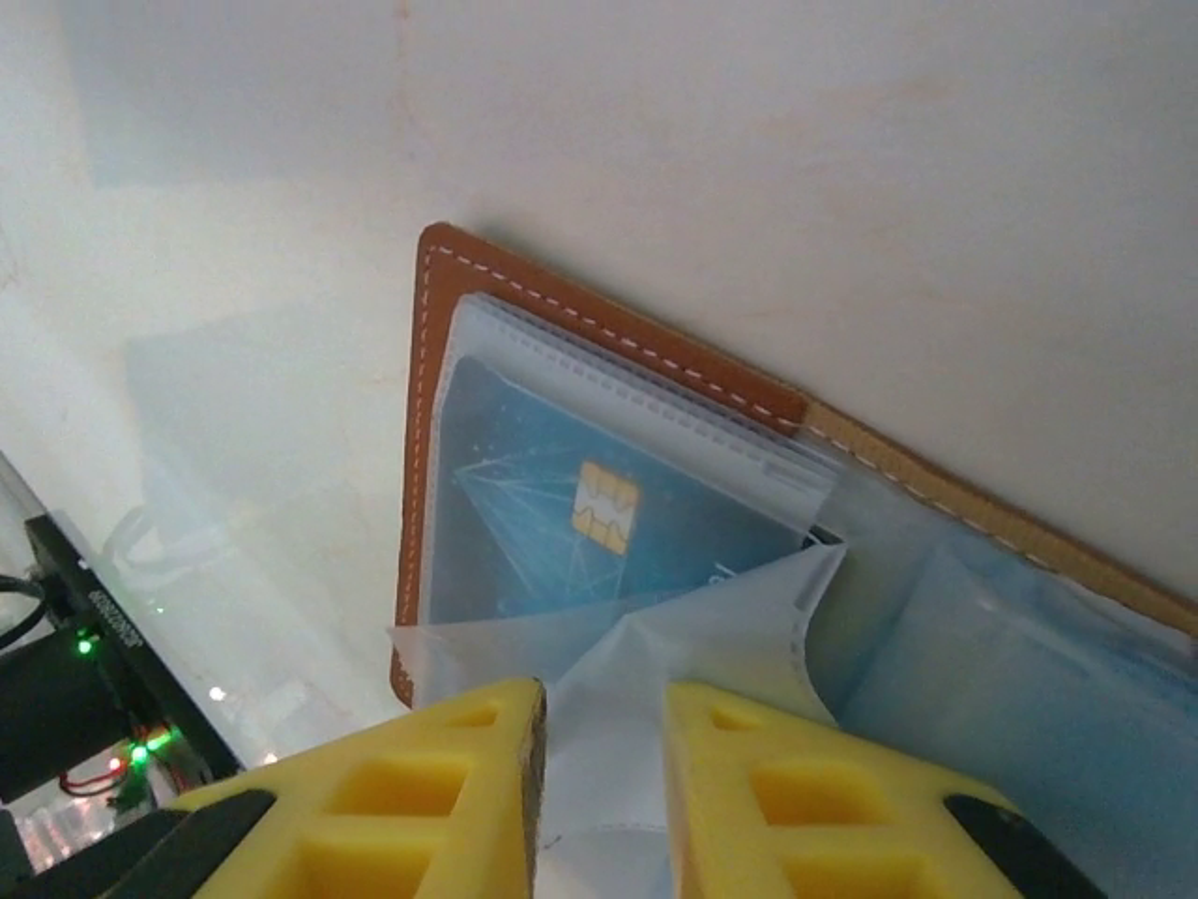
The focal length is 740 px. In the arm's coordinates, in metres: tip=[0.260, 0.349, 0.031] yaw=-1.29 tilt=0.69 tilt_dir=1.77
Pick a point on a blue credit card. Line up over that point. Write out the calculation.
Blue credit card: pixel (558, 515)
Going straight down, the gripper lands at: (632, 689)
Gap right in the image ≈ -0.018 m
Gap up in the image ≈ 0.019 m
Image right, in the arm's axes = (cos(yaw), sin(yaw)) = (cos(-1.29), sin(-1.29)) = (0.277, -0.961)
Image up, in the arm's axes = (-sin(yaw), cos(yaw)) = (0.961, 0.277)
Move = gap right × image right + gap up × image up = -0.018 × (0.277, -0.961) + 0.019 × (0.961, 0.277) = (0.013, 0.023) m
Goal = tip + move = (0.260, 0.349) + (0.013, 0.023) = (0.273, 0.372) m
Distance to move = √(0.013² + 0.023²) = 0.026 m
Lined up before the move (within 0.02 m)? 0.026 ≥ 0.02, so no
